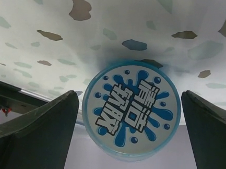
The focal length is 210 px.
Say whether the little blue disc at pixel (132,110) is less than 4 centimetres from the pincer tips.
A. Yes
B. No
A
